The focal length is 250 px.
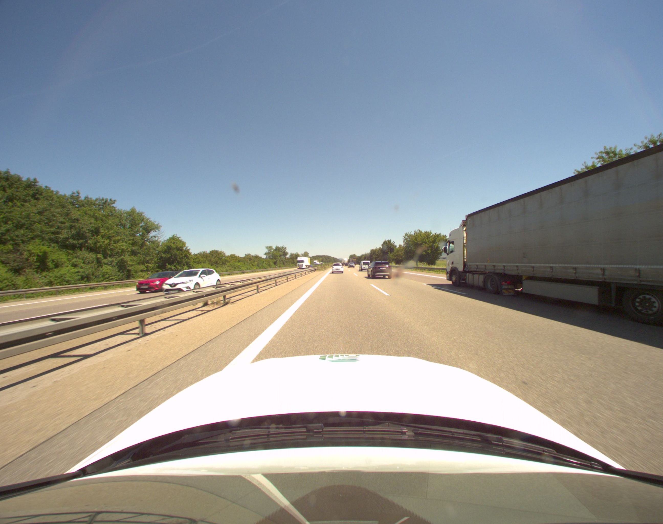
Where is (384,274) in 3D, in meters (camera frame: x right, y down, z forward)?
(4.22, 1.16, 21.52)

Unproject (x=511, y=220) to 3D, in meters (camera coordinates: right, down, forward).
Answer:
(7.26, -1.64, 10.23)

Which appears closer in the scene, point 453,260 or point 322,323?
point 322,323

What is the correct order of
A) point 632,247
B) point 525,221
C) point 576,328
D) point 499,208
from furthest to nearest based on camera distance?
point 499,208, point 525,221, point 632,247, point 576,328

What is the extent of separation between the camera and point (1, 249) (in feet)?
64.0

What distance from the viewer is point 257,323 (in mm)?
6320

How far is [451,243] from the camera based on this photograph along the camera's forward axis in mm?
15253

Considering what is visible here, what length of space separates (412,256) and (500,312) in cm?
5332

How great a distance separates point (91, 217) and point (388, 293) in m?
39.3

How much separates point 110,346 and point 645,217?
1187cm

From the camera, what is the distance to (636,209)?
19.5ft

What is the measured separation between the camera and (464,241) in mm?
14260

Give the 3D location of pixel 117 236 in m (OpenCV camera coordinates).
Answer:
(-28.03, -3.10, 31.74)

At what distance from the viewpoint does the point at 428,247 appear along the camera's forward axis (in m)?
50.6

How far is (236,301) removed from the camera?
33.6 feet

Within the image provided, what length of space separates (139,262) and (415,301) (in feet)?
125

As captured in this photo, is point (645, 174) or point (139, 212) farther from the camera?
point (139, 212)

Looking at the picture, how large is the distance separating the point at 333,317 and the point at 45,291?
25.0m

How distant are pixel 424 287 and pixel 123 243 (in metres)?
33.8

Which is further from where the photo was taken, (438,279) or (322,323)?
(438,279)

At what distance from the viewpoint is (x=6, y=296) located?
18.6 m

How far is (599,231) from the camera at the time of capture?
268 inches

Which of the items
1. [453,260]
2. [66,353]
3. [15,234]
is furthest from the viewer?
[15,234]
